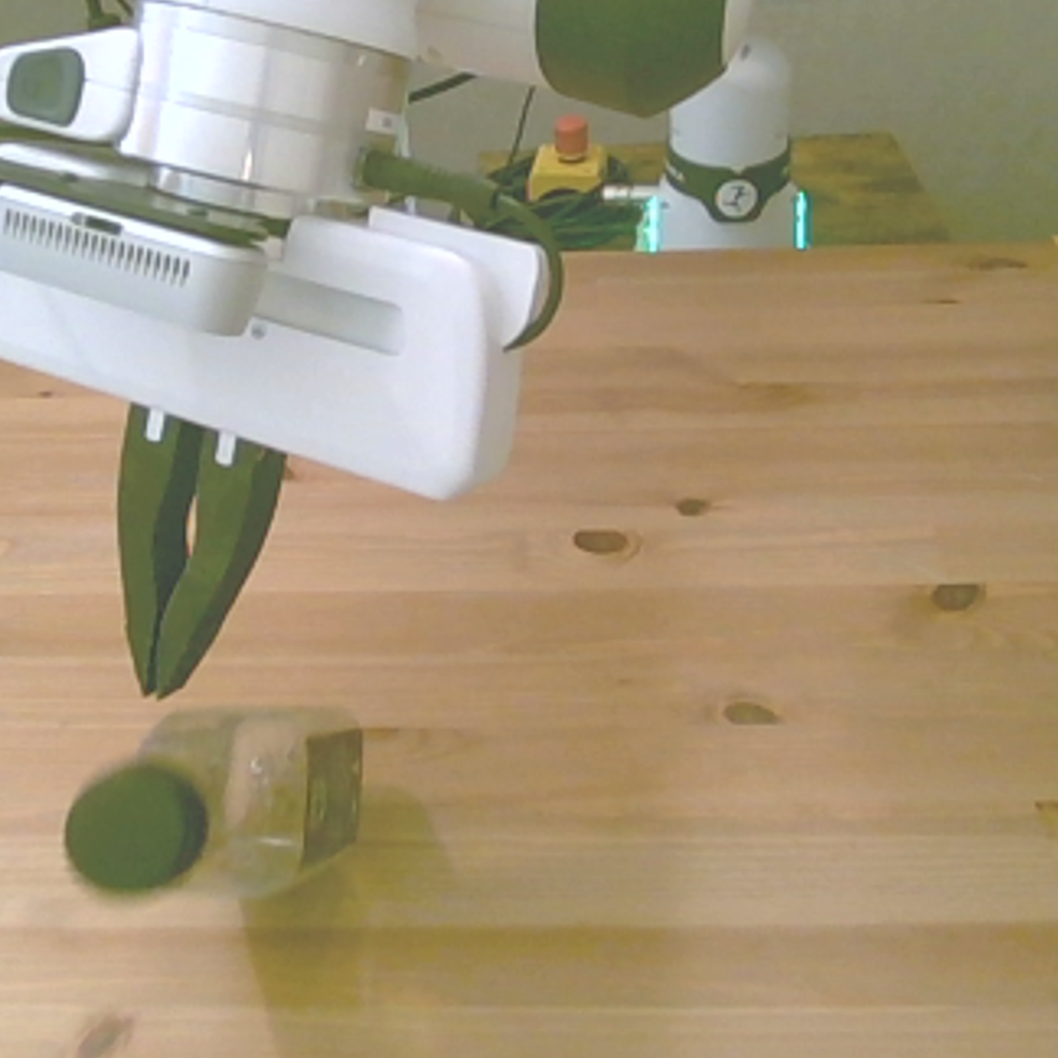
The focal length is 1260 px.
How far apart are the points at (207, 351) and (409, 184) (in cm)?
8.2
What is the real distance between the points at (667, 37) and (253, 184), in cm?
14.3
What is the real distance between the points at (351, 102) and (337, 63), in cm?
1.2
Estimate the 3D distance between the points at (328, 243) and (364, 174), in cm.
2.4
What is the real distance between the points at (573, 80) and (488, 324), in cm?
11.4
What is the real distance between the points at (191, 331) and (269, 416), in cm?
3.7
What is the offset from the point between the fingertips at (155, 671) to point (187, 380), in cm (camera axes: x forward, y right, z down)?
-3.5, 2.1, -9.9
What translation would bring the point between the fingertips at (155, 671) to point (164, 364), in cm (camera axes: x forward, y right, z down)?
-3.3, 1.3, -10.4
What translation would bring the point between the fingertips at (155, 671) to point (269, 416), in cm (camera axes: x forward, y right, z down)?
-4.5, 4.8, -8.8
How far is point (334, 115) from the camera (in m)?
0.362
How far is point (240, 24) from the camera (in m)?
0.348
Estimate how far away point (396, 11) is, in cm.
37.2
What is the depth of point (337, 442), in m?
0.374
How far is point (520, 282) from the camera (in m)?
0.365
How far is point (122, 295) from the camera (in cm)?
39.8
